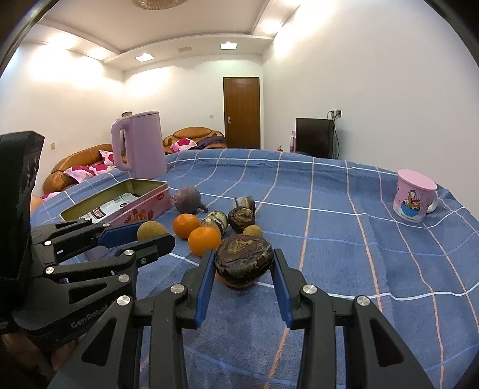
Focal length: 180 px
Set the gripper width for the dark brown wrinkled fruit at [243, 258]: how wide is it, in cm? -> around 3.5 cm
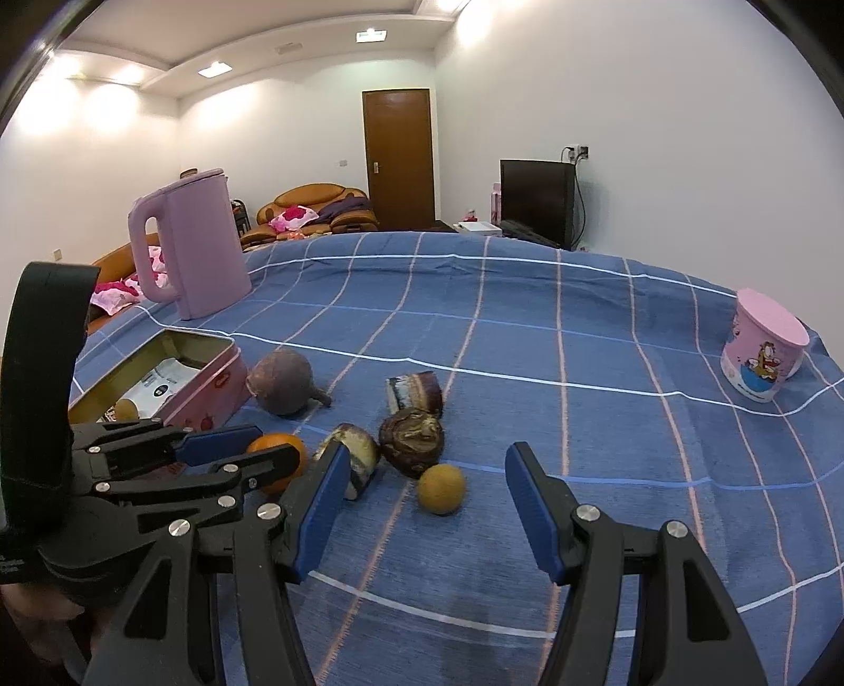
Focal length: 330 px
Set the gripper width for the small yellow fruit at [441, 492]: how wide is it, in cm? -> around 2.5 cm
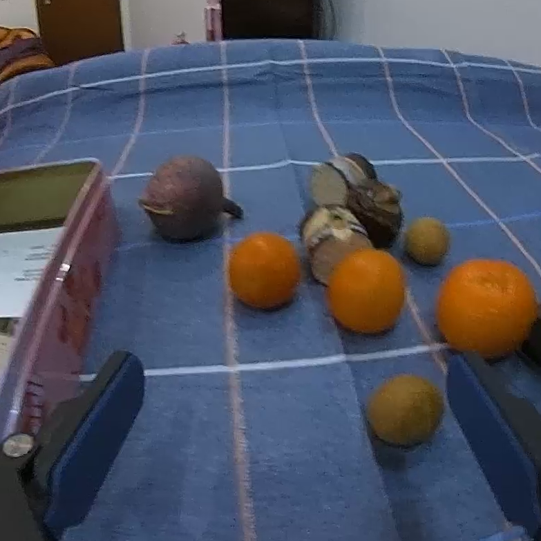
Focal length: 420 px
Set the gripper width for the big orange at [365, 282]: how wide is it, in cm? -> around 3.4 cm
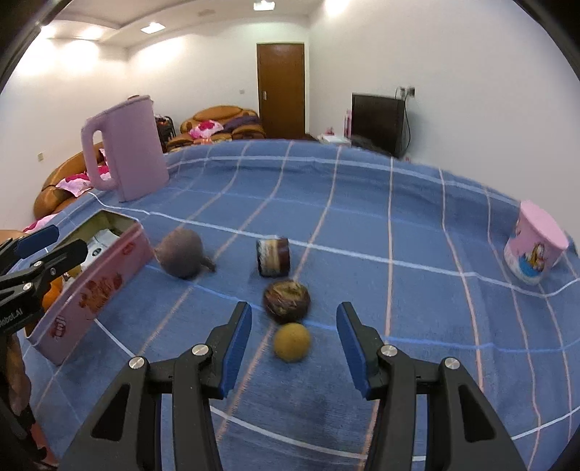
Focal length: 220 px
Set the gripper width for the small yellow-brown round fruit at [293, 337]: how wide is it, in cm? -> around 2.4 cm
